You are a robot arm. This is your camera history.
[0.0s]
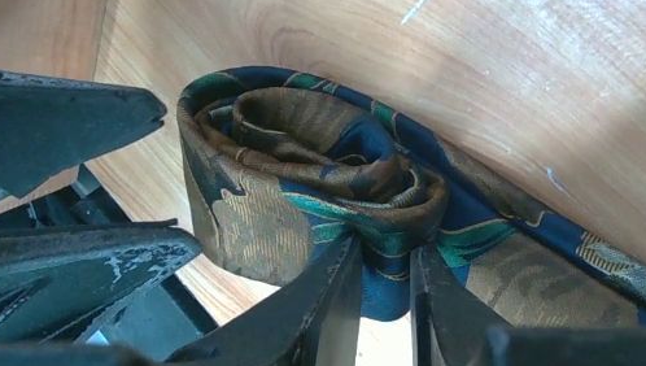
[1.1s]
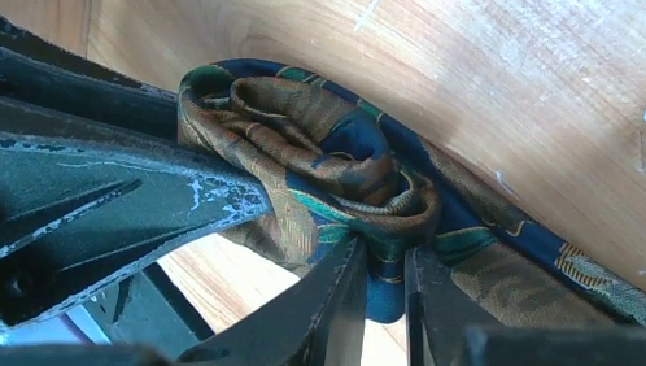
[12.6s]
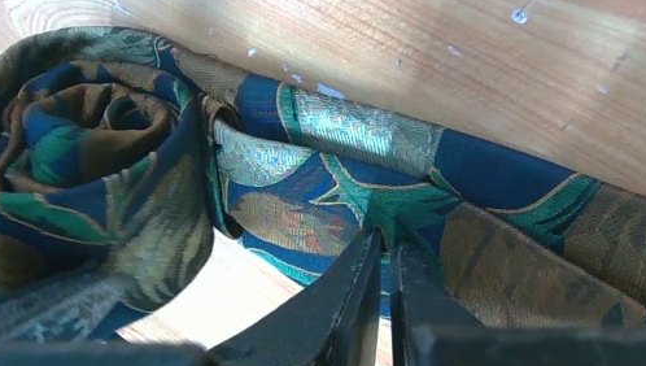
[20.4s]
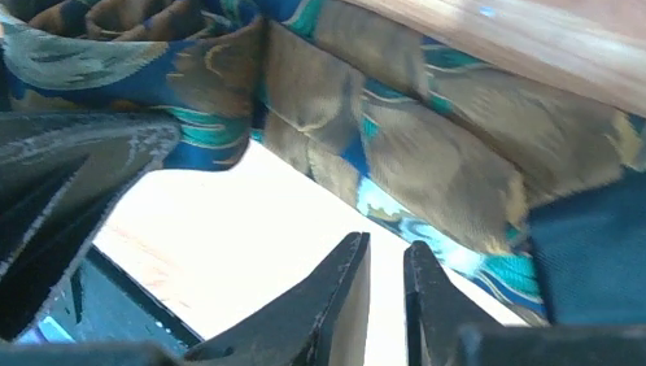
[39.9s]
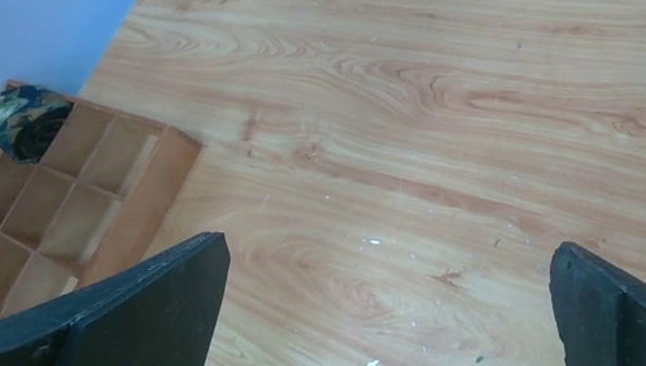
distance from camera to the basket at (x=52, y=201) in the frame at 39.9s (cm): 67.2
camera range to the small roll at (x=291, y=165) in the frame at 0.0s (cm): 14.3
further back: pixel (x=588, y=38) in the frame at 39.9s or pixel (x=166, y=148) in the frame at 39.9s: pixel (x=166, y=148) in the frame at 39.9s
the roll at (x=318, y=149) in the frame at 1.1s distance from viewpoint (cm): 15.1
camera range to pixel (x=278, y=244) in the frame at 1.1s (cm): 16.4
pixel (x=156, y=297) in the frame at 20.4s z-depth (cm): 37.2
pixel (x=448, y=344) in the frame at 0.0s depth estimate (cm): 7.5
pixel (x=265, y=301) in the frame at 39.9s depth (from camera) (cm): 50.8
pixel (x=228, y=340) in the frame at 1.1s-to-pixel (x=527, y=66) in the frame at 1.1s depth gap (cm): 3.5
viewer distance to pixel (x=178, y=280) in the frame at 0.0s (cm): 31.0
